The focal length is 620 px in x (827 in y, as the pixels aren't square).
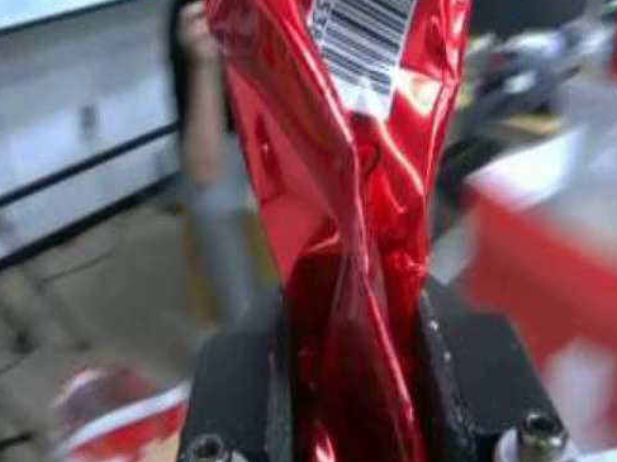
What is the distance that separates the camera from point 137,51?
271.5cm

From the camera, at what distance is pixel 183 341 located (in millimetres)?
2048

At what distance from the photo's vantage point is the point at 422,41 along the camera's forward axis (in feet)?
0.392

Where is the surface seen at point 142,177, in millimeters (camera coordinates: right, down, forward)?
(-781, -185, 2882)

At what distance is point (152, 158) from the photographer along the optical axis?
2933mm

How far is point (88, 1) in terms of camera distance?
233.4 centimetres

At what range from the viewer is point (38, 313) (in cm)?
218.0

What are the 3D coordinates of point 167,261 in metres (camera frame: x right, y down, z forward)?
(-0.562, 0.093, 2.437)

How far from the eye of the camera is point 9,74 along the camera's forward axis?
2328 mm

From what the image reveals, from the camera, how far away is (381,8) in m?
0.118

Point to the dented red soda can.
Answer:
(336, 190)
